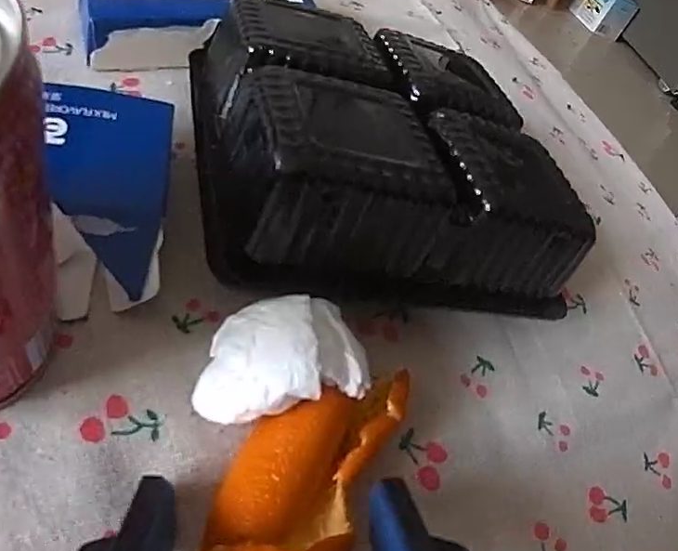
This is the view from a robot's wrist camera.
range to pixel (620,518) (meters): 0.15
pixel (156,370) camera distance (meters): 0.13
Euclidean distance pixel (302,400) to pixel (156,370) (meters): 0.04
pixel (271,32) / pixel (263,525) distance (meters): 0.13
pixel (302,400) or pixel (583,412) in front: pixel (302,400)
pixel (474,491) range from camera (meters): 0.14
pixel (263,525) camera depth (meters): 0.10
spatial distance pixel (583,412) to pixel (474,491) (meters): 0.06
